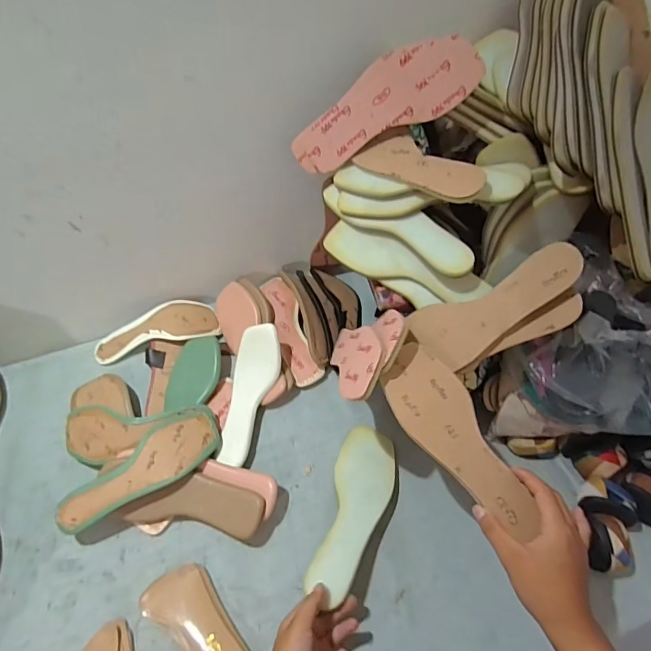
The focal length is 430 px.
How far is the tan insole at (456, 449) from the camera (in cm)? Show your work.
Edges: (394, 360), (539, 533)
True span ≈ 23.7 cm
Apparent span = √((539 − 394)² + (533 − 360)²) = 226 px
Distance from the camera = focal length × true span / apparent span = 430 × 23.7 / 226 = 45.1 cm
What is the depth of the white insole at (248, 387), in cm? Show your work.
Edges: (267, 323), (235, 467)
True span ≈ 23.2 cm
Apparent span = √((267 − 235)² + (467 − 323)²) = 148 px
Distance from the camera = focal length × true span / apparent span = 430 × 23.2 / 148 = 67.4 cm
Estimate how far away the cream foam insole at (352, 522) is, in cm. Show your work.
Edges: (385, 436), (328, 610)
True span ≈ 23.9 cm
Apparent span = √((385 − 328)² + (610 − 436)²) = 183 px
Distance from the camera = focal length × true span / apparent span = 430 × 23.9 / 183 = 56.2 cm
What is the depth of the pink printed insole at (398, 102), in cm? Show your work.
Edges: (291, 148), (477, 53)
True span ≈ 27.4 cm
Apparent span = √((477 − 291)² + (148 − 53)²) = 209 px
Distance from the camera = focal length × true span / apparent span = 430 × 27.4 / 209 = 56.4 cm
